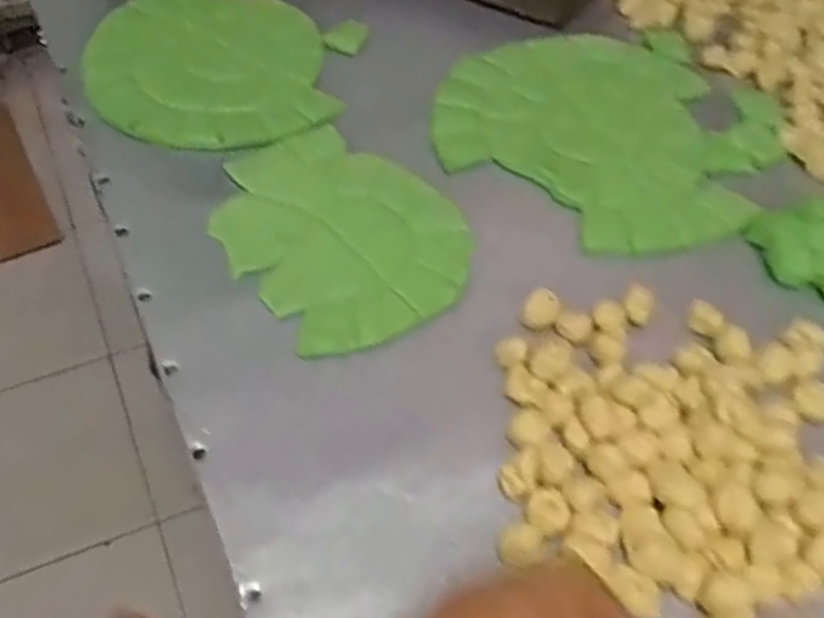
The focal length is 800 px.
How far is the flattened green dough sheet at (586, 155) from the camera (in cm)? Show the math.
Edges: (453, 65), (759, 211)
Physical size ≈ 34.5 cm
Size in pixels = √((759 - 453)² + (211 - 65)²) = 339 px
Distance = focal length × physical size / size in pixels = 800 × 34.5 / 339 = 81.4 cm
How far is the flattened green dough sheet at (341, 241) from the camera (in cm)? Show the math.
Edges: (287, 138), (395, 336)
Physical size ≈ 20.7 cm
Size in pixels = √((395 - 287)² + (336 - 138)²) = 226 px
Distance = focal length × physical size / size in pixels = 800 × 20.7 / 226 = 73.3 cm
